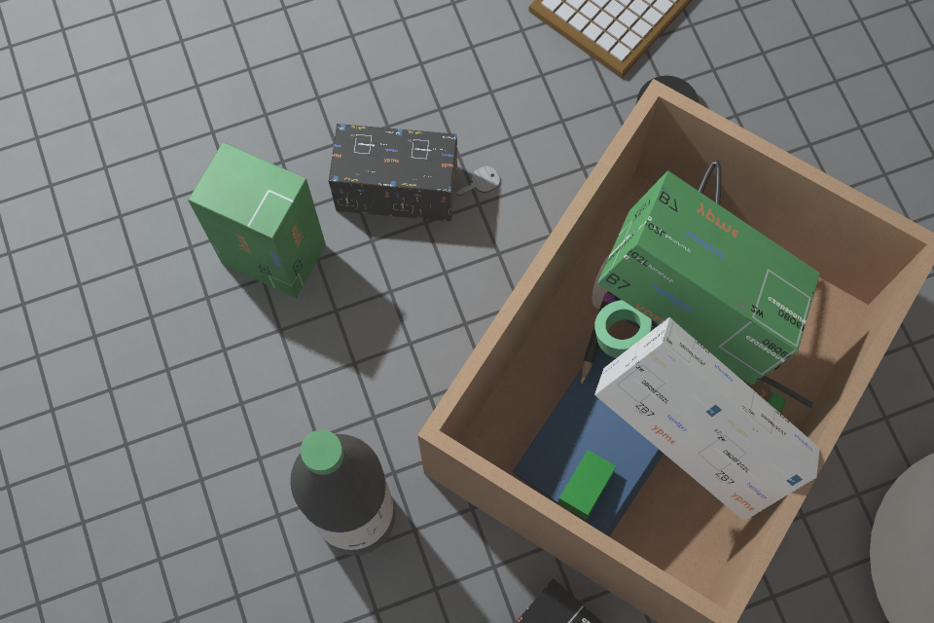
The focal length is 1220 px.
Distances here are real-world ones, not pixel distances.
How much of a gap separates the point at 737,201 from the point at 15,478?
759 millimetres

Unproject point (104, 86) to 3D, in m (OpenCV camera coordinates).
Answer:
(-0.392, -0.244, 1.324)

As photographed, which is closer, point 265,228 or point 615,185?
point 265,228

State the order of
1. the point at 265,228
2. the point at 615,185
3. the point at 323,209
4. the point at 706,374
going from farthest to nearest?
the point at 323,209
the point at 615,185
the point at 265,228
the point at 706,374

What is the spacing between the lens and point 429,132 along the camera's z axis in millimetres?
1222

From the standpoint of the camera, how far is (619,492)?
111.4 cm

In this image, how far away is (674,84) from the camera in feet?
4.28

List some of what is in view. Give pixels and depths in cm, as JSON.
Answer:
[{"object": "box", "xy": [259, 219], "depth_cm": 109.8}]

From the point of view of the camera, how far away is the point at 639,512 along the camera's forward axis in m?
1.18

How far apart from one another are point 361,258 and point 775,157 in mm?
426

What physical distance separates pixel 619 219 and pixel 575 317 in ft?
0.39

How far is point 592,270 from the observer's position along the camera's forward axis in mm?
1255

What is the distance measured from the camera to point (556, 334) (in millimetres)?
1233

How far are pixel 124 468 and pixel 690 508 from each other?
0.55 meters

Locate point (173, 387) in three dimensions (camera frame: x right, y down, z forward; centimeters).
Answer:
(-29.2, 7.6, 121.8)

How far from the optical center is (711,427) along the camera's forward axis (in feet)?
3.28

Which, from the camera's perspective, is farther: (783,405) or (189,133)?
(189,133)

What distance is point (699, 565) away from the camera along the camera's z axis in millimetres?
1160
